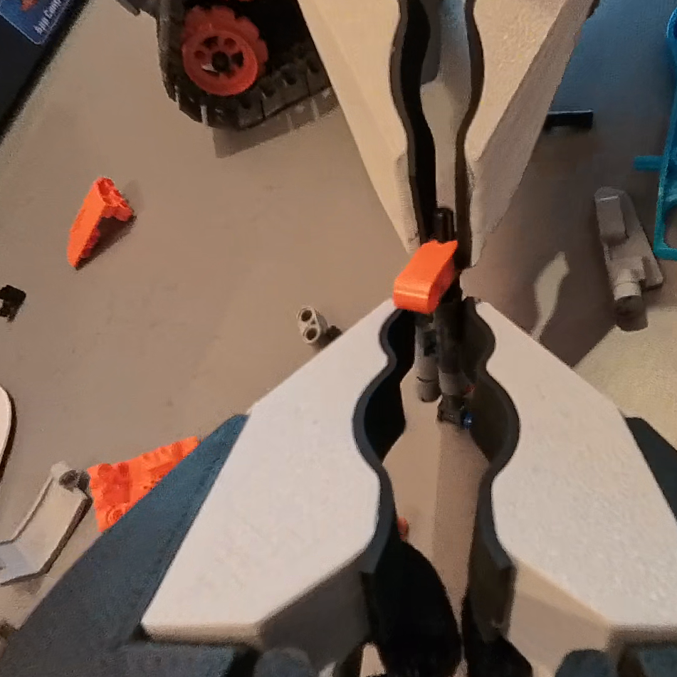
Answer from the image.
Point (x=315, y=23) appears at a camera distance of 0.122 m.
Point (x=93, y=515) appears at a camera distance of 0.238 m.
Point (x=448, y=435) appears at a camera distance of 0.173 m.
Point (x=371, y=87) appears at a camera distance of 0.118 m.
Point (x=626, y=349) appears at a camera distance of 0.153 m.
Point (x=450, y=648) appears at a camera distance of 0.149 m.
